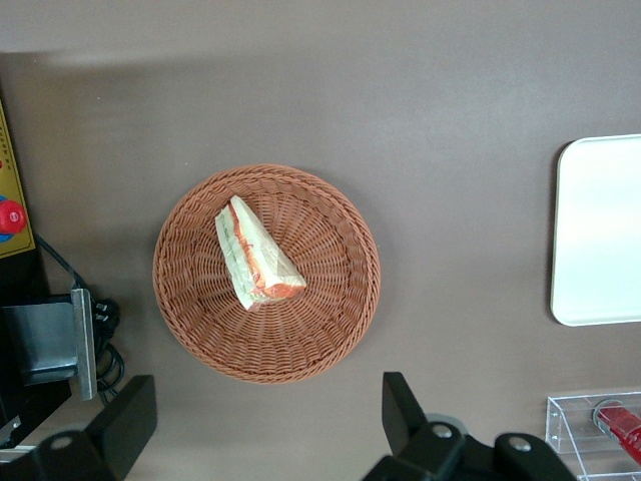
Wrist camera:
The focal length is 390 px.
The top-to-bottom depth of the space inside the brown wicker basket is 4.3 centimetres.
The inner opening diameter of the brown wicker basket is 27.4 centimetres.
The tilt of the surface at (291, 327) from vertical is 86 degrees.
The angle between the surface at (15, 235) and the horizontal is 87 degrees.
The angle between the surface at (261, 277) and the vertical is 52 degrees.
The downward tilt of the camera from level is 79 degrees.
